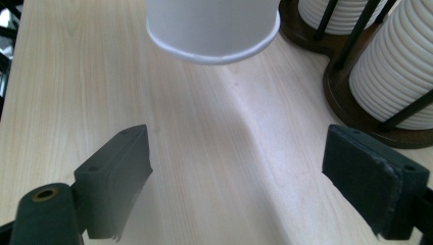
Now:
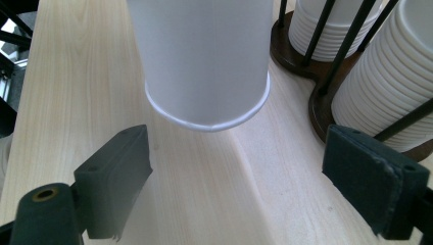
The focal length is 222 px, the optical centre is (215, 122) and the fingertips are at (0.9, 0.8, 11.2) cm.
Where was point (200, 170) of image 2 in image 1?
[206, 153]
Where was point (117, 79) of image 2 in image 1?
[114, 59]
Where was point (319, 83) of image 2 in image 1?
[333, 58]
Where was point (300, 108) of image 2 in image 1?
[314, 85]
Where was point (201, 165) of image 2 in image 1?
[207, 148]
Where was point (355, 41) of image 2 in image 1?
[376, 10]
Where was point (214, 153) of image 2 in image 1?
[221, 134]
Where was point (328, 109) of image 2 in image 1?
[345, 85]
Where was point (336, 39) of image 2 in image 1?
[354, 8]
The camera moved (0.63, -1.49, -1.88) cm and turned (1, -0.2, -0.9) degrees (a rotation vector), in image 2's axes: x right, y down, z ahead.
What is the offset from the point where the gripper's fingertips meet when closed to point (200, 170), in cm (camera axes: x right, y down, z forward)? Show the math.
In image 1: (206, 153)
Lens distortion: small
Without the rotation = (206, 153) rotated by (-1, 0.2, 0.9) degrees = (206, 157)
Parallax in y = 157 - 170 = -13 px
Pixels from centre = 157 - 122 = 35 px
Depth = (focal length * move down - pixels from centre * move ahead) / parallax = (222 * (-1.49) - 35 * (-1.88)) / (-13) = (-330.78 - (-65.8)) / (-13) = -264.98 / (-13) = 20.4 cm
Right of the camera = (x - centre x) * depth / focal length = (200 - 215) * 20.4 / 222 = -1.4 cm
Down from the camera = (y - centre y) * depth / focal length = (170 - 122) * 20.4 / 222 = 4.4 cm
From the fingertips = (right, down, depth) - fingertips = (-1.4, 4.4, 20.4) - (0.9, 0.8, 11.2) = (-2.3, 3.6, 9.2) cm
Would the fingertips close on that exact spot? no
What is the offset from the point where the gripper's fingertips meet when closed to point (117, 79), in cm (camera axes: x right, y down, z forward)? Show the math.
In image 1: (114, 59)
Lens distortion: small
Without the rotation = (114, 59) rotated by (-1, 0.2, 0.9) degrees = (116, 62)
Parallax in y = 62 - 79 = -17 px
Pixels from centre = 62 - 122 = -60 px
Depth = (focal length * move down - pixels from centre * move ahead) / parallax = (222 * (-1.49) - (-60) * (-1.88)) / (-17) = (-330.78 - 112.8) / (-17) = -443.58 / (-17) = 26.1 cm
Right of the camera = (x - centre x) * depth / focal length = (117 - 215) * 26.1 / 222 = -11.5 cm
Down from the camera = (y - centre y) * depth / focal length = (79 - 122) * 26.1 / 222 = -5.1 cm
From the fingertips = (right, down, depth) - fingertips = (-11.5, -5.1, 26.1) - (0.9, 0.8, 11.2) = (-12.4, -5.9, 14.9) cm
Would the fingertips close on that exact spot? no
